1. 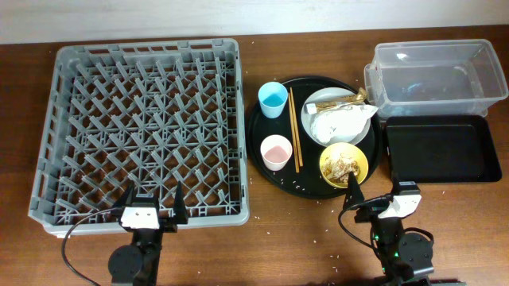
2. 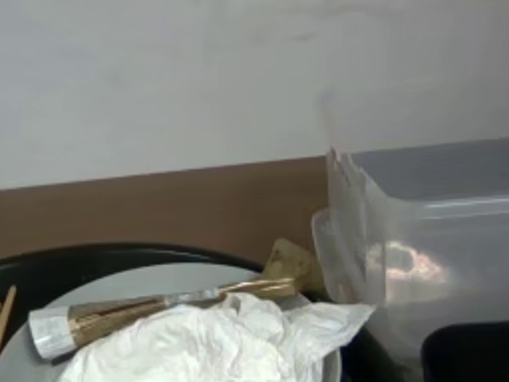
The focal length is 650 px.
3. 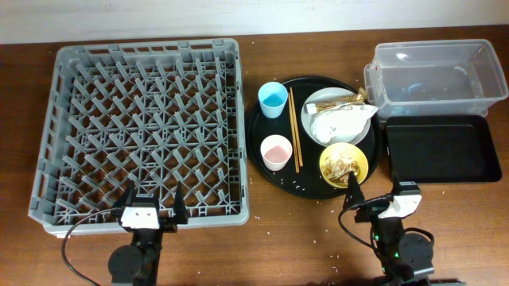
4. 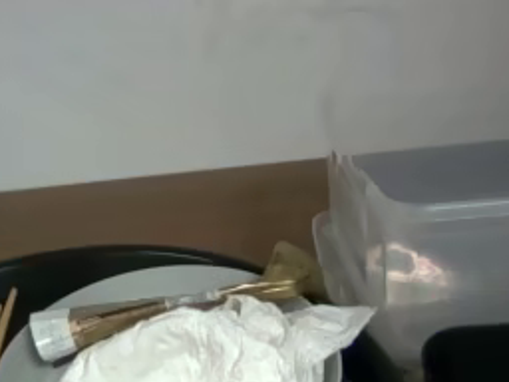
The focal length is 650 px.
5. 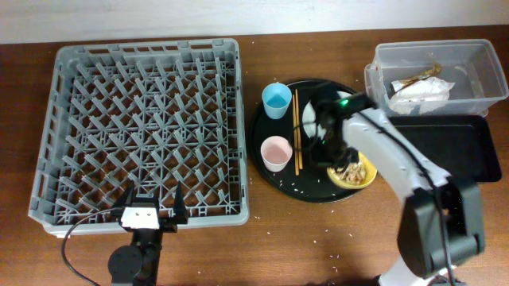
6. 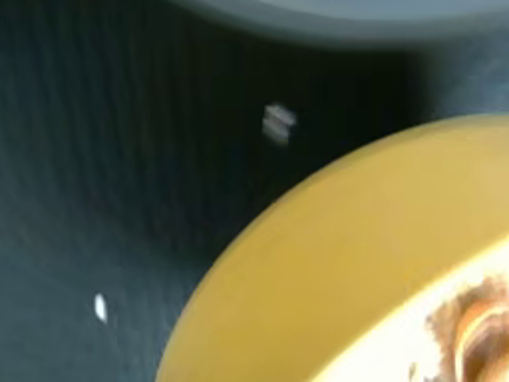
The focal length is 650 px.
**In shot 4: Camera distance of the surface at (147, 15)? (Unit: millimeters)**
574 mm

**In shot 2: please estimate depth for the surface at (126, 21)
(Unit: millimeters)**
573 mm

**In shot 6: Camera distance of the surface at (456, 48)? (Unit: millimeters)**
151 mm

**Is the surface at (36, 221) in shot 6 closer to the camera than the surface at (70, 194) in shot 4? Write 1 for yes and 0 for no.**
1

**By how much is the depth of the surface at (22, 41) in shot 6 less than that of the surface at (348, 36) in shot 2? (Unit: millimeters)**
469 mm

